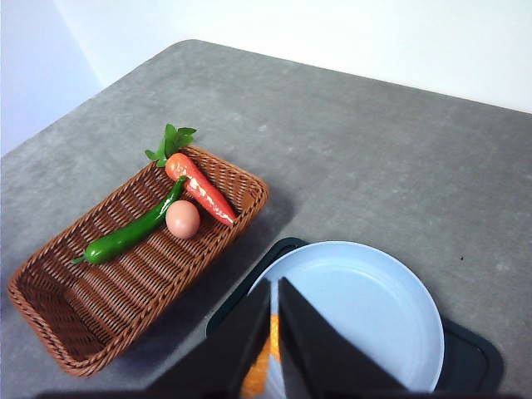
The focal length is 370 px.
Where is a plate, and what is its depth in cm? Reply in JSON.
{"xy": [368, 295], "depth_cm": 40.9}
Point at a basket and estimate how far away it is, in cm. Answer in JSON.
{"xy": [86, 309], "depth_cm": 46.0}
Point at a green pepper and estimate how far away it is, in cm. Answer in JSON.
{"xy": [113, 244], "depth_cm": 48.4}
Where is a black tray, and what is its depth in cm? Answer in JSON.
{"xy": [474, 366], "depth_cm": 35.0}
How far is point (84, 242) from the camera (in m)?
0.493
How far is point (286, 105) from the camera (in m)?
0.685
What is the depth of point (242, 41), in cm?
84.2
